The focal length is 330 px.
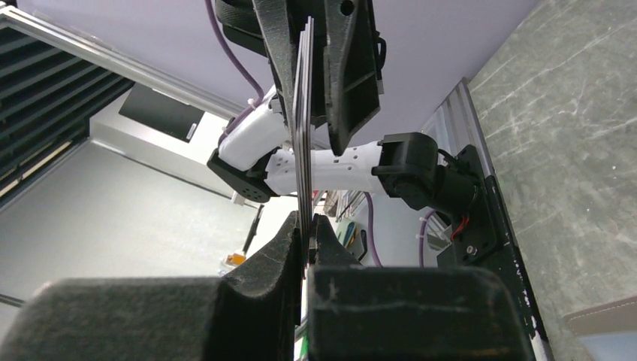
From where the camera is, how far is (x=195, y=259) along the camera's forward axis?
112.11 inches

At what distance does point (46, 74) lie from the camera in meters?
2.36

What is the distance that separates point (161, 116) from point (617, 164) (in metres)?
0.98

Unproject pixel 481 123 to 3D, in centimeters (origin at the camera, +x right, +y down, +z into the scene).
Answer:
(25.9, -9.1, 53.4)

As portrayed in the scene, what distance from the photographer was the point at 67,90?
8.945ft

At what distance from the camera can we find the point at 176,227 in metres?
2.97

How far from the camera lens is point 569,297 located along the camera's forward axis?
0.29 m

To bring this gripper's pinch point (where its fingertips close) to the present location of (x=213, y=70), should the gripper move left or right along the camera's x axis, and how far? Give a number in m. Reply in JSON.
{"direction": "left", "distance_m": 0.240}

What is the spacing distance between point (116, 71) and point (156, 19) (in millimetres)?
166

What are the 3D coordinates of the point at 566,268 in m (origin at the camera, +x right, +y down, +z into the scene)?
(0.229, 0.085, 0.306)

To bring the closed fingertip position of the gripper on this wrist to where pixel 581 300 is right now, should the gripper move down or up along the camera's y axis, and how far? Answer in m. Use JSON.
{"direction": "down", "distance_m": 0.087}

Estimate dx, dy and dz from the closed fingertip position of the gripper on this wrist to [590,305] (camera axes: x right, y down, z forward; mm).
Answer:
(231, 88, 124)

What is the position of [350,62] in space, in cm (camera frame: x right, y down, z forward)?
(1.5, -6.9, 19.4)

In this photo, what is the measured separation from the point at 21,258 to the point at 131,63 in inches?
101.33

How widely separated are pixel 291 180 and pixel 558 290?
1.155ft

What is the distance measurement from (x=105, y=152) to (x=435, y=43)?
3.52 m

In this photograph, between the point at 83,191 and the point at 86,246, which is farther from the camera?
the point at 83,191

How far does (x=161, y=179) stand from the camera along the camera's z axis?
3.23m

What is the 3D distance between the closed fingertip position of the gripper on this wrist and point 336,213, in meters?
1.03

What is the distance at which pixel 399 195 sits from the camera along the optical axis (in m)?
0.43

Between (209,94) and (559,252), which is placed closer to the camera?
(559,252)

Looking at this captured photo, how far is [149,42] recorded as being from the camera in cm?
69.9

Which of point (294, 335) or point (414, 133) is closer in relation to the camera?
point (294, 335)

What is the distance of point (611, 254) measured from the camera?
0.27 metres

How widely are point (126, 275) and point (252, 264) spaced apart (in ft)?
9.89

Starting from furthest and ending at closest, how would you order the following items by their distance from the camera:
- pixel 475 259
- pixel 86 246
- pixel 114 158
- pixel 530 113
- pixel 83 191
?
pixel 114 158 > pixel 83 191 > pixel 86 246 > pixel 530 113 > pixel 475 259

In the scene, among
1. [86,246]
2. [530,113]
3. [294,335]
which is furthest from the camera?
[86,246]
